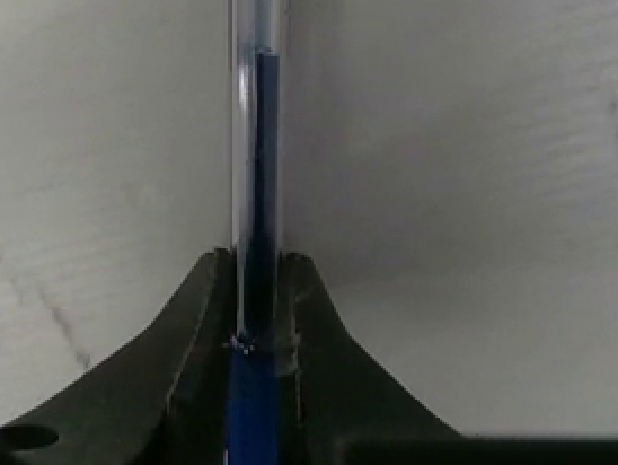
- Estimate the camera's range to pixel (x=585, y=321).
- About 0.15 m.
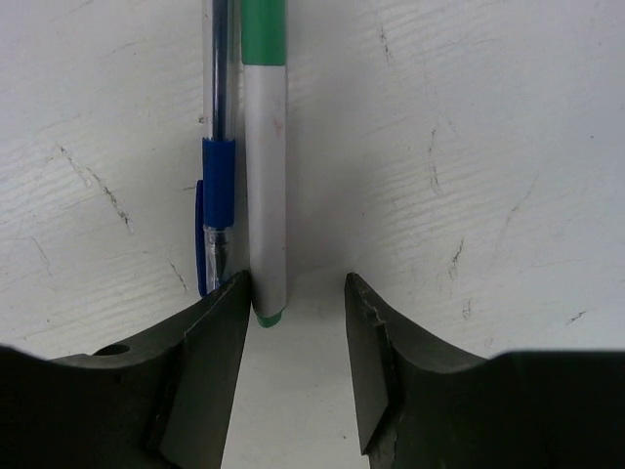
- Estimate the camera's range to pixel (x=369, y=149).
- About 0.13 m.
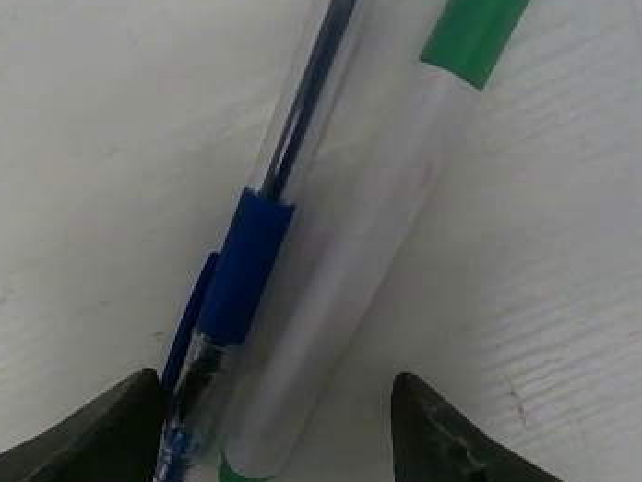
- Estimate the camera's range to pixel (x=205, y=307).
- About 0.14 m.
